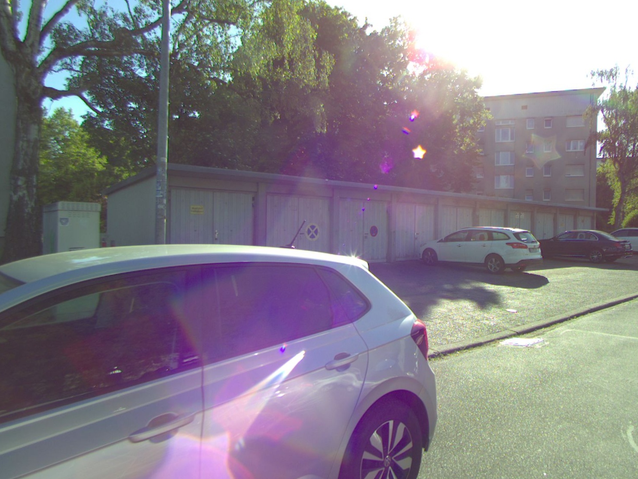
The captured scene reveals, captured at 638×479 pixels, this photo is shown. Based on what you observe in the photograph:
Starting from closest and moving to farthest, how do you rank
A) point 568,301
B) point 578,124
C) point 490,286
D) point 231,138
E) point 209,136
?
point 568,301 → point 490,286 → point 209,136 → point 231,138 → point 578,124

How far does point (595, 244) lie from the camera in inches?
724

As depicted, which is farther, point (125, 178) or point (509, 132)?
point (509, 132)

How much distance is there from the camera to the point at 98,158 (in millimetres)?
46201

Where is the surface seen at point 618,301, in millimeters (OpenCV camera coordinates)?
(6581, 1322, 9023)

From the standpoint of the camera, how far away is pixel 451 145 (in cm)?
3134

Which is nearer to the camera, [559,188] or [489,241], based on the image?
[489,241]

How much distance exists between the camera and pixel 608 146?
30.3 m

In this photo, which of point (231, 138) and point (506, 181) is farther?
point (506, 181)

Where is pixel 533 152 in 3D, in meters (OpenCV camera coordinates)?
(24.50, -9.49, 46.98)

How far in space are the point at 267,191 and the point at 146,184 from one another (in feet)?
11.0

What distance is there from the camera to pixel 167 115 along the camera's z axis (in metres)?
6.14

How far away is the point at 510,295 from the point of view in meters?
9.39

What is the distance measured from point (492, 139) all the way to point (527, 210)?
96.1 ft

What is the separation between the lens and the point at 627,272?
14142 mm

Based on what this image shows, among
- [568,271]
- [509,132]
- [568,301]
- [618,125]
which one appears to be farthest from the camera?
[509,132]

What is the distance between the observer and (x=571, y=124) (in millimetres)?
45402

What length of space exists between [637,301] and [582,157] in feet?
143

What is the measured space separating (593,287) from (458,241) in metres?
4.71

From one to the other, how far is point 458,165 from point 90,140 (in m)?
28.6

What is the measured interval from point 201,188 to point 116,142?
9089 millimetres

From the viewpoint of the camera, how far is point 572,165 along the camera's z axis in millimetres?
45657

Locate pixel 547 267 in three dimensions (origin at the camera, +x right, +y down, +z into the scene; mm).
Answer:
(8475, 990, 15344)
